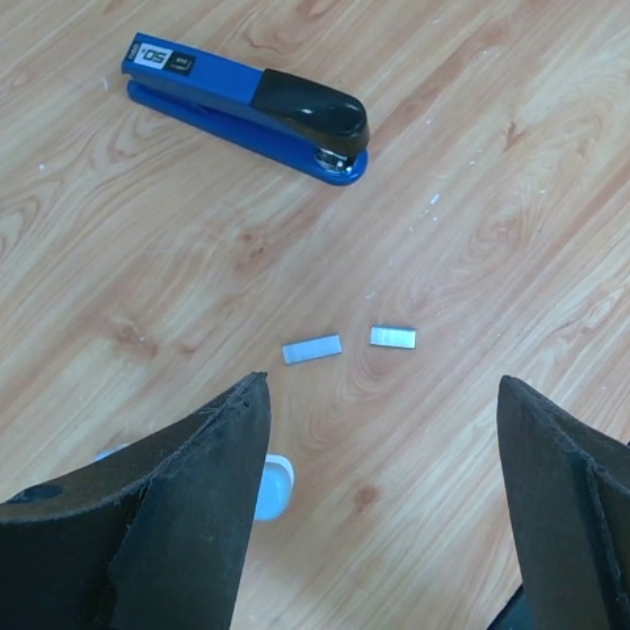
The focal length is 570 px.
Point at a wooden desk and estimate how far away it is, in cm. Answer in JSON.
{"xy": [608, 196], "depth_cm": 40.5}
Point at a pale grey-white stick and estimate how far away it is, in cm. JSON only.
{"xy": [313, 349], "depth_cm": 35.3}
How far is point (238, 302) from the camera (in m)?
0.351
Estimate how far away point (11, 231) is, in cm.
33.1
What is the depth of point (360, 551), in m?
0.349
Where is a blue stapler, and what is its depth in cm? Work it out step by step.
Pixel: (247, 106)
Opposite edges: (125, 53), (366, 150)
Apparent size = sqrt((366 - 125)^2 + (150 - 53)^2) = 260 px
Real size ≈ 14.7 cm
Distance = focal length * real size / apparent size = 570 * 14.7 / 260 = 32.2 cm
